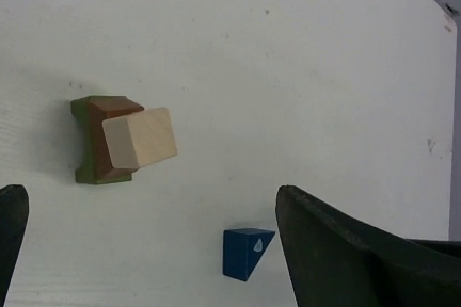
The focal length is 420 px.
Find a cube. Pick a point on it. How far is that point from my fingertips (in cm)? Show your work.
Where the fingertips would meet: pixel (148, 213), depth ≈ 14.8 cm
Cube: pixel (139, 136), depth ≈ 23.5 cm
Forward = object depth - fingertip depth = 23.5 - 14.8 = 8.7 cm
Right of the fingertips ≈ -1.0 cm
Down from the fingertips ≈ -2.9 cm
Distance = √(forward² + right² + down²) = √(8.7² + (-1.0)² + (-2.9)²) = 9.2 cm
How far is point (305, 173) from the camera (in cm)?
47.2
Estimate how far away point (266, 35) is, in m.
0.43
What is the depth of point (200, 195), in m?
0.37
